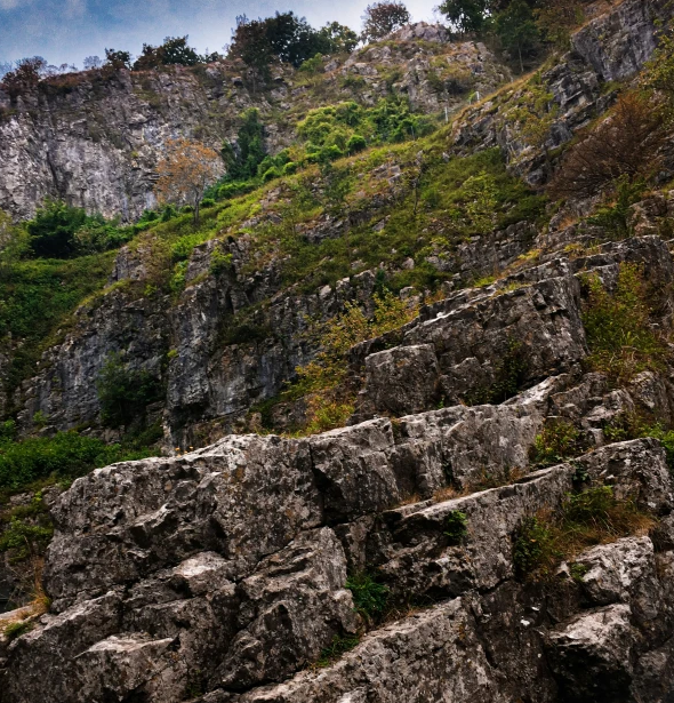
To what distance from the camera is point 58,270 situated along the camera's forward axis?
4791cm

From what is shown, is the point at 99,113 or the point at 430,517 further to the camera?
the point at 99,113

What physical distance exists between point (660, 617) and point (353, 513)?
3668 mm

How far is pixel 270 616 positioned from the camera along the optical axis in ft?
18.7

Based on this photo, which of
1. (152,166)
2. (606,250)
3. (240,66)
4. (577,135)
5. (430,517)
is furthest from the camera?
(240,66)

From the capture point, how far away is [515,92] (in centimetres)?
3974

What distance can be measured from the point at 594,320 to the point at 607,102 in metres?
26.2

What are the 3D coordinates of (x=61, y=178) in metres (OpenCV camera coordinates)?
(-29.59, -18.51, 61.36)

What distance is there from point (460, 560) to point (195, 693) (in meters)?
3.04

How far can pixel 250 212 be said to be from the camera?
43.3m

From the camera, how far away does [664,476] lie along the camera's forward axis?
25.2ft

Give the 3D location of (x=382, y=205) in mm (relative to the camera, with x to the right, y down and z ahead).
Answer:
(3033, -9821, 38248)

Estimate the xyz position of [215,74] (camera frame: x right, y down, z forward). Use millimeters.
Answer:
(-15953, -36279, 74688)

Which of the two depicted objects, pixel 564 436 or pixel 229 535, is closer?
pixel 229 535

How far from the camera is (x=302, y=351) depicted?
30.6 meters

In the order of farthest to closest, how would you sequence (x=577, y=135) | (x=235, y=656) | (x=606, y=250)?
(x=577, y=135) → (x=606, y=250) → (x=235, y=656)

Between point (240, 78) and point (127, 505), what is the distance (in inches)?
3081

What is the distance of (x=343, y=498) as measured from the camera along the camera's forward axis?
7.09 meters

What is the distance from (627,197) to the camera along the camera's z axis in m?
17.1

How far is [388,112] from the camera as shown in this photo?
55.5 metres

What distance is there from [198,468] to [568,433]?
5.42 m

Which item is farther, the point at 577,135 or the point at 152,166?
the point at 152,166

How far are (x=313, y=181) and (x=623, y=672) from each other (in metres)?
42.2
